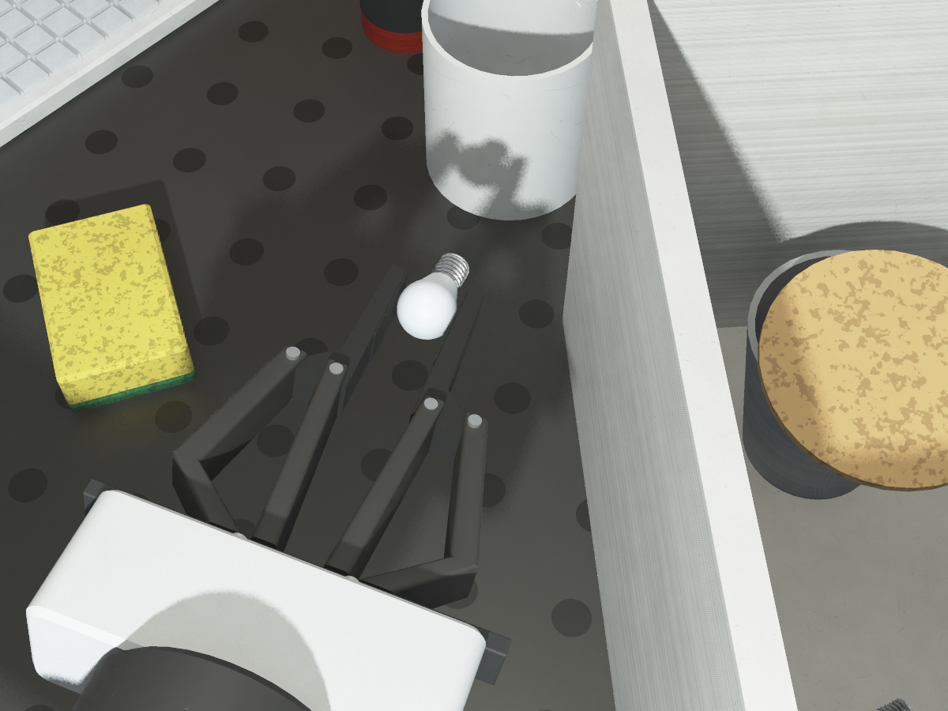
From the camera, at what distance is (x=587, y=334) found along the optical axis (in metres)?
0.561

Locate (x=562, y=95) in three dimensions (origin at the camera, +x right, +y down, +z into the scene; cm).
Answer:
(4.1, -12.0, 61.5)

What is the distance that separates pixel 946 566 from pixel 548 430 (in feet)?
0.598

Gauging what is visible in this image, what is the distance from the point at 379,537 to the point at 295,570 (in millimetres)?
47

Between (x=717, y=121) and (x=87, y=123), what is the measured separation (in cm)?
36.1

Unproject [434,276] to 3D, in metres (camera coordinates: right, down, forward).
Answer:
(-0.014, -0.028, 0.469)

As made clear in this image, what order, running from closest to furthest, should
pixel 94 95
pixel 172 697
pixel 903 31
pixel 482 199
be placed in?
pixel 172 697, pixel 903 31, pixel 482 199, pixel 94 95

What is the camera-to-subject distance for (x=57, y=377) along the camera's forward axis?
0.596 meters

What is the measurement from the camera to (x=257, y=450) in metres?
0.607

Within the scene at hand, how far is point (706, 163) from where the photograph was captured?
0.541m

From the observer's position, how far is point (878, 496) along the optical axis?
23.36 inches

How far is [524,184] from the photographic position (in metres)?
0.659

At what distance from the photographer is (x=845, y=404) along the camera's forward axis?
1.684ft

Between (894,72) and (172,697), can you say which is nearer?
(172,697)

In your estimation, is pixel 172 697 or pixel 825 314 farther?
pixel 825 314

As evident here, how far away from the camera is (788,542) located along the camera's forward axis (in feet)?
1.905

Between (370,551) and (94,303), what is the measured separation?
0.270 meters
